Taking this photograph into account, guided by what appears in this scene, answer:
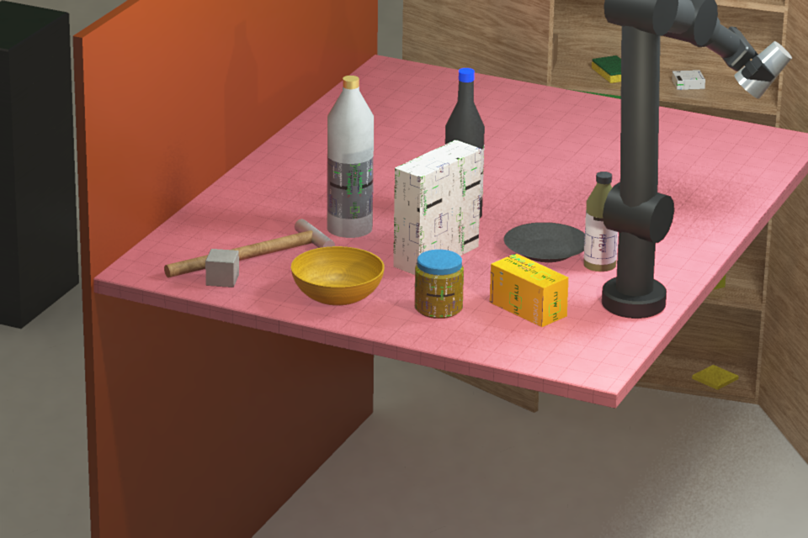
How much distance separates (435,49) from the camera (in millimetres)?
6780

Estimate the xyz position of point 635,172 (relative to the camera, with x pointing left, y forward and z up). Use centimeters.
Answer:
(-41.2, 527.9, 17.1)

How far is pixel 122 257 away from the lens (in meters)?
5.586

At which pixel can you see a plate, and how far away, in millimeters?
[545, 241], 5667 millimeters

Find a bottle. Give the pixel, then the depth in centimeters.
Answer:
(350, 163), 561.1 centimeters

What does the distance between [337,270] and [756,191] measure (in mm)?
929

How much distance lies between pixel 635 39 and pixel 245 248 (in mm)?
892

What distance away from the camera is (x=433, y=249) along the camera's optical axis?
5.539 meters

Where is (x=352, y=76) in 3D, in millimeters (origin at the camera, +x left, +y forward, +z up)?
(97, 5590, 362)

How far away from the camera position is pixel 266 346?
247.73 inches

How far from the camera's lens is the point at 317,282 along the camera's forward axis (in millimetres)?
5481

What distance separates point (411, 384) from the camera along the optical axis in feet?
23.160

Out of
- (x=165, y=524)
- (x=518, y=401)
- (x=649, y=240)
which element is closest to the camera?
(x=649, y=240)

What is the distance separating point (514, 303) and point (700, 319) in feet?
5.948

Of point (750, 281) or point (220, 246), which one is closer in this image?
point (220, 246)

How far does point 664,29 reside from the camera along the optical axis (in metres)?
5.144

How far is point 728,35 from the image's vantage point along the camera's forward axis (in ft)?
18.112

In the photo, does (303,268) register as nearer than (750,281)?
Yes

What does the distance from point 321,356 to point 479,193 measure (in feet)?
3.571
